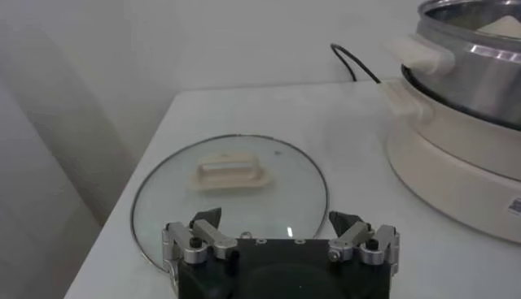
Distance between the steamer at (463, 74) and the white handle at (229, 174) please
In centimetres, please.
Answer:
29.4 cm
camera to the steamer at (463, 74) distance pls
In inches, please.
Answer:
10.7 in
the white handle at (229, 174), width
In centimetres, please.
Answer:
5.0 cm
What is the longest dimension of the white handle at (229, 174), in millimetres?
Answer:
96 mm
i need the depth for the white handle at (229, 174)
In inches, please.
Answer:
14.8 in
